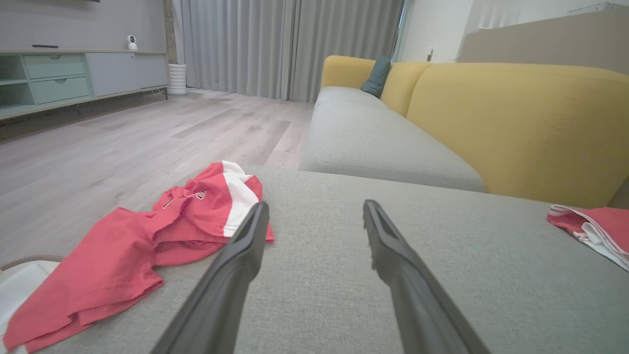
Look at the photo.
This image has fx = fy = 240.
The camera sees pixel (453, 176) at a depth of 0.706 m.
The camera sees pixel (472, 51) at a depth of 1.525 m.
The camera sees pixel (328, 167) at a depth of 0.695 m.
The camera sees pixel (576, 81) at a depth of 0.555 m.
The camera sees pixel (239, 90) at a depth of 3.736 m.
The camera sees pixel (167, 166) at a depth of 1.278 m.
